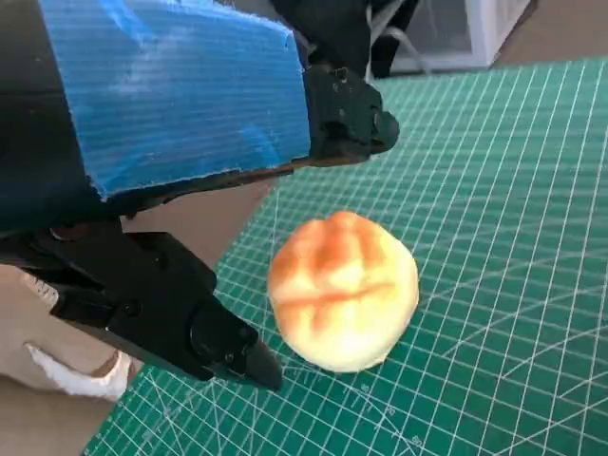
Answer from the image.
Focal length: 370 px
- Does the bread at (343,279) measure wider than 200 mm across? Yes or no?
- no
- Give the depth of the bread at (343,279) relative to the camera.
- Somewhere near 16.8 cm.
